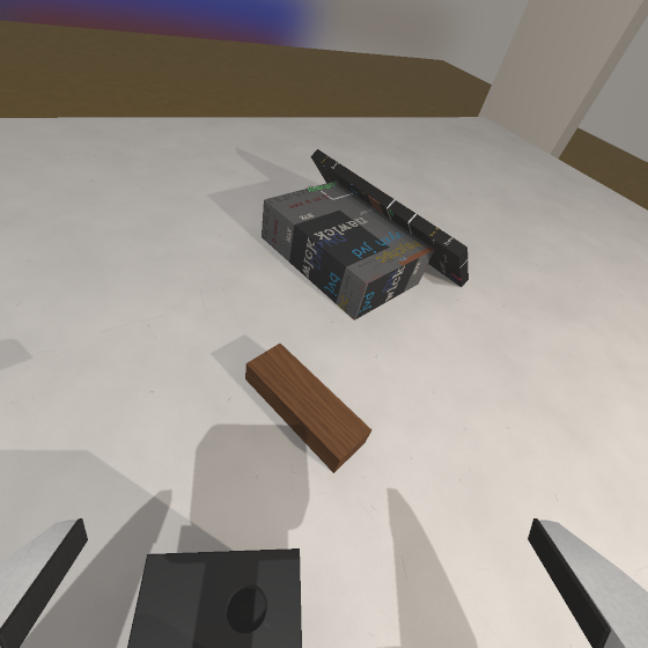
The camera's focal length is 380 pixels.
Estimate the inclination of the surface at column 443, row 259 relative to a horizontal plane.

About 48°.

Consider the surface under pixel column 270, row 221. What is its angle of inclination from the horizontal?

About 90°.

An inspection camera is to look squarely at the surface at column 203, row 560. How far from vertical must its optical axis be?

About 0°.

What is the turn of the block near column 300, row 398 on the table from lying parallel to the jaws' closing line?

About 45°.

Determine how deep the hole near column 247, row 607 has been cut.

About 0.3 inches.

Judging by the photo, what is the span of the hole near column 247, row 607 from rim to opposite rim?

About 0.5 inches.

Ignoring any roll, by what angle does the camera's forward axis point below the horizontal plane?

About 46°.

